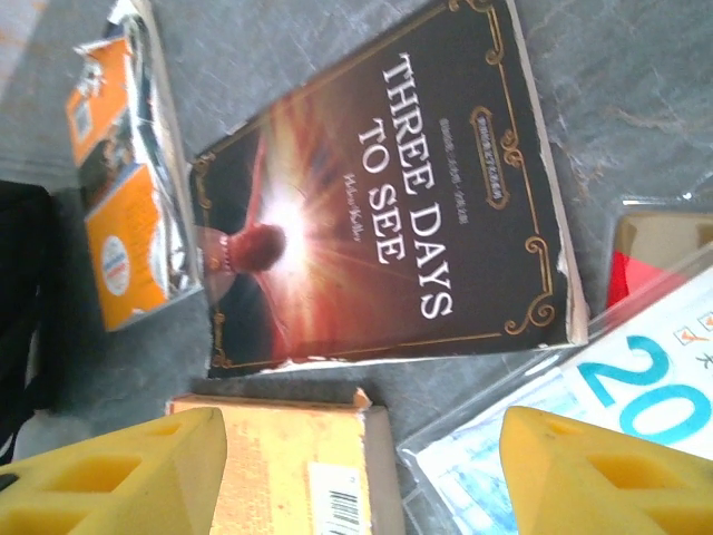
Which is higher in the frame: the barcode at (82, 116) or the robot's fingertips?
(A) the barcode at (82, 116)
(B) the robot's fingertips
(A)
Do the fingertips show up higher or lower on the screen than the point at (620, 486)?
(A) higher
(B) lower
(A)
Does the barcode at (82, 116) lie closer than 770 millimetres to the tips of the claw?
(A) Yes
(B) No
(A)
